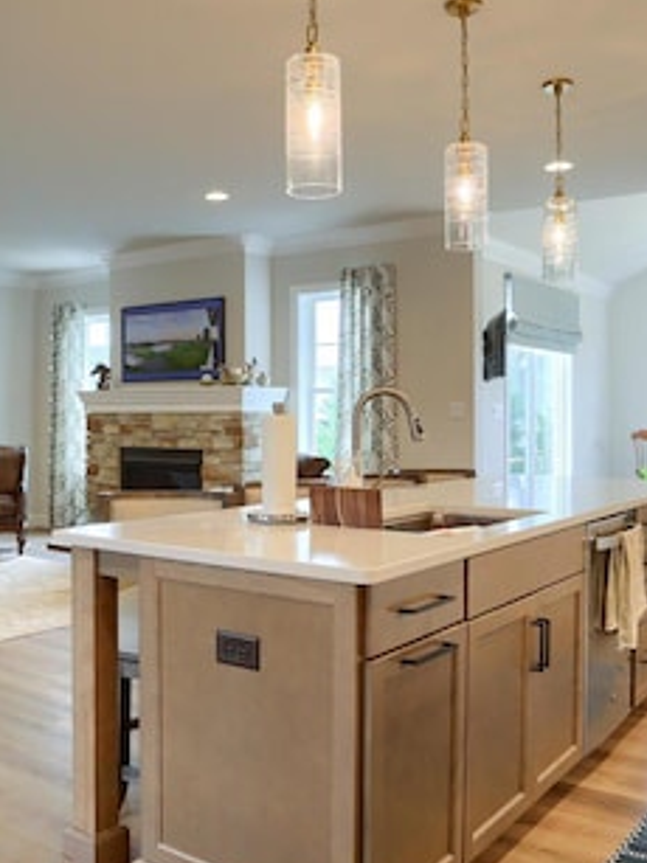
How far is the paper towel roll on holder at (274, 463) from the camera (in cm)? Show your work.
Edge pixels: (279, 404), (278, 523)
Real span ≈ 32.1 cm
Span in the image = √((279 - 278)² + (523 - 404)²) = 119 px
Focal length ≈ 930 px
Distance from the camera = focal length · real span / span in the image = 930 · 32.1 / 119 = 250.9 cm
